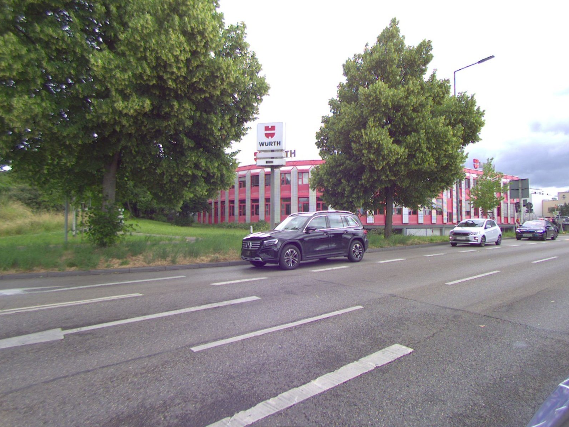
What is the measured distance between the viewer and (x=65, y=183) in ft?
38.2

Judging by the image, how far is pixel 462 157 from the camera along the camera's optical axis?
69.6ft

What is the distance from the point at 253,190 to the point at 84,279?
1362 inches

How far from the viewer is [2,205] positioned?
84.6 ft

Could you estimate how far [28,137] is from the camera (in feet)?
34.1

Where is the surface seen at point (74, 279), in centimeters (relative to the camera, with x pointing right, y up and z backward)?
(-527, -158, -892)

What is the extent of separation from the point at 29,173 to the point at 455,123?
64.6 feet

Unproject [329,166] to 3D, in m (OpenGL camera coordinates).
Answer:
(2.47, 2.46, -19.05)

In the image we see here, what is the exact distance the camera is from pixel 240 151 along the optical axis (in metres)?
13.1

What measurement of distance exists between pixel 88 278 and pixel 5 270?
2.43m

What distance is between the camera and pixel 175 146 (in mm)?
11452

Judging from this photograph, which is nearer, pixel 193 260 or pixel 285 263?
pixel 285 263

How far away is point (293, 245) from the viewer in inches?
396

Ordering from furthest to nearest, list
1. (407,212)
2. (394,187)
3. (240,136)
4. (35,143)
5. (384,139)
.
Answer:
(407,212) → (394,187) → (384,139) → (240,136) → (35,143)

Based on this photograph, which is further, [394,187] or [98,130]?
[394,187]

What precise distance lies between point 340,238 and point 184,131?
6283mm

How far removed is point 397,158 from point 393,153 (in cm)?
170

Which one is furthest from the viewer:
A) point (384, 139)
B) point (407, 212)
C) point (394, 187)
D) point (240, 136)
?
point (407, 212)

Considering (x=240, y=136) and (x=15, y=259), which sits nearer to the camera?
(x=15, y=259)

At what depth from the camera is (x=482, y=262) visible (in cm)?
1116

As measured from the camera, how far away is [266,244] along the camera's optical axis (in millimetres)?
9964

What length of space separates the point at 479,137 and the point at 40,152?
20.0m

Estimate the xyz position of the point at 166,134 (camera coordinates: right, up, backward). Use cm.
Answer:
(-375, 243, -1126)
